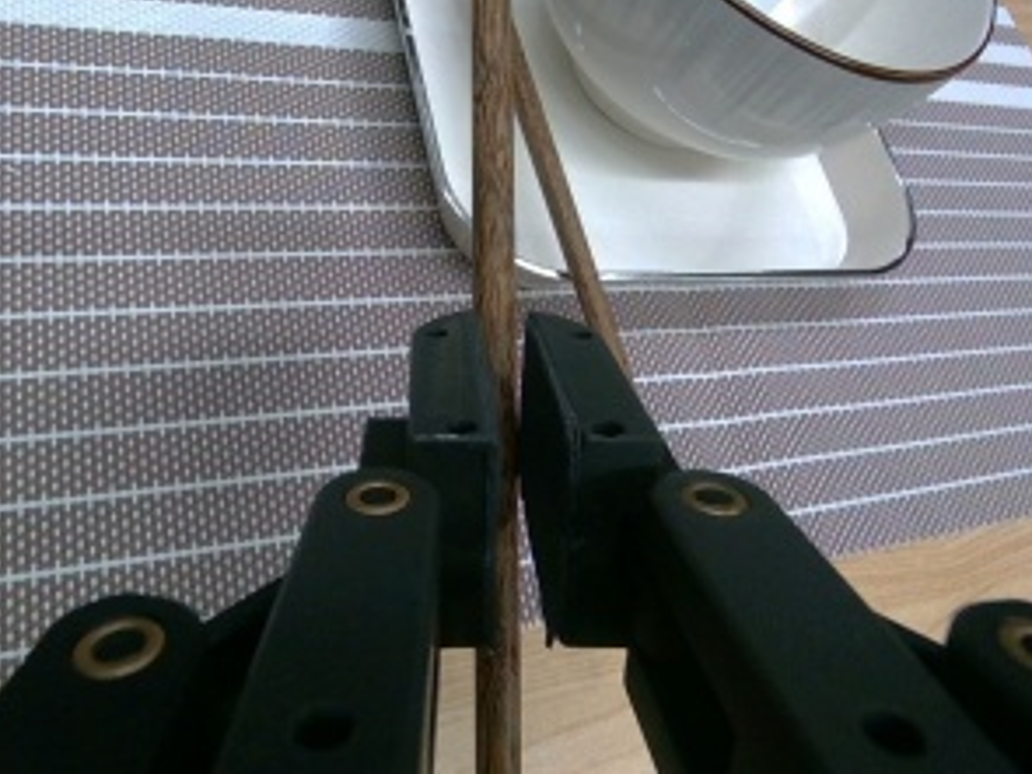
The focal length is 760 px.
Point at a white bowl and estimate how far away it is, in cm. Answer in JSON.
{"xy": [757, 43], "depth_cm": 15.5}
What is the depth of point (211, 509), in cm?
14.8
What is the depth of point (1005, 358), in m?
0.24
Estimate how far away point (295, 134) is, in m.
0.19
